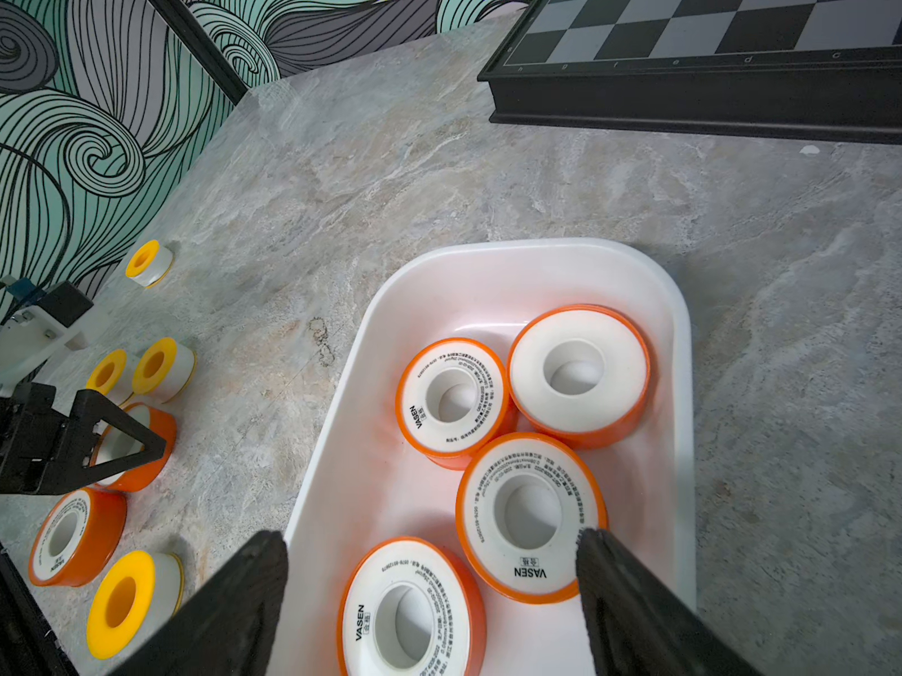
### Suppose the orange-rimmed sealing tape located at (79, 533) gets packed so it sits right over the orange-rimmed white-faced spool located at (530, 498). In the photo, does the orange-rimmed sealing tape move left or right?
right

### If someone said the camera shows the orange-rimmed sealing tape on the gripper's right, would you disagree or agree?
disagree

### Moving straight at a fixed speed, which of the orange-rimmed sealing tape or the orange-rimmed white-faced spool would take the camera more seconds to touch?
the orange-rimmed sealing tape

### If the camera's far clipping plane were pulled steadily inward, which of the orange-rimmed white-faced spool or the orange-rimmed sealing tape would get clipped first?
the orange-rimmed sealing tape

